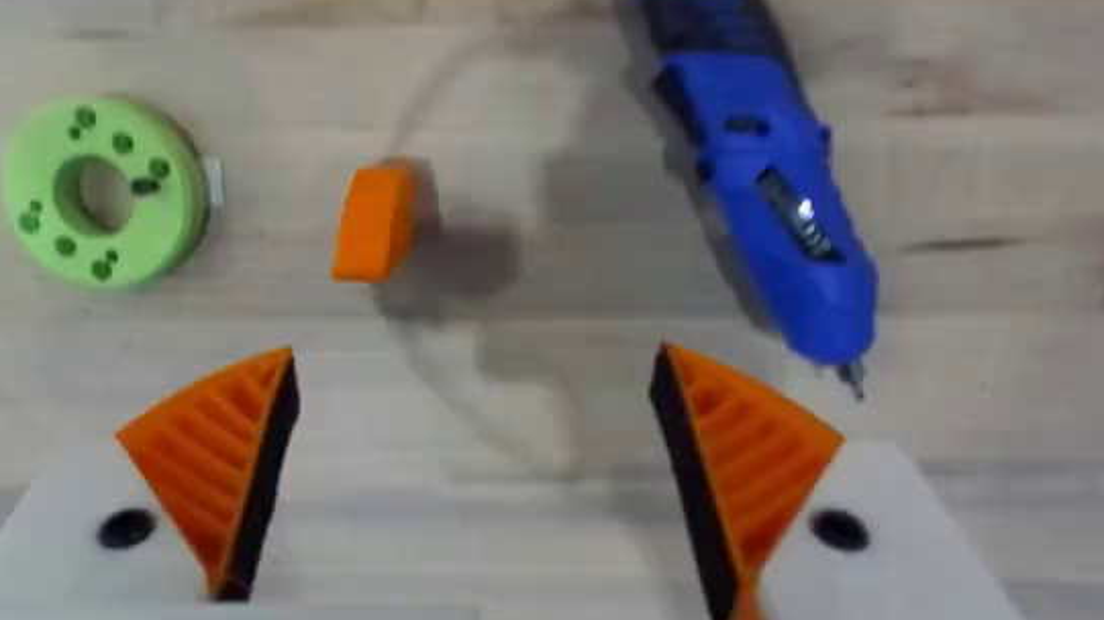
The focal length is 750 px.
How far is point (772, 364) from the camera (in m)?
0.365
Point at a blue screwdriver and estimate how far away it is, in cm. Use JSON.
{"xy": [758, 168], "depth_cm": 30.1}
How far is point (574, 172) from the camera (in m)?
0.345
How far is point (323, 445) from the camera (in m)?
0.388
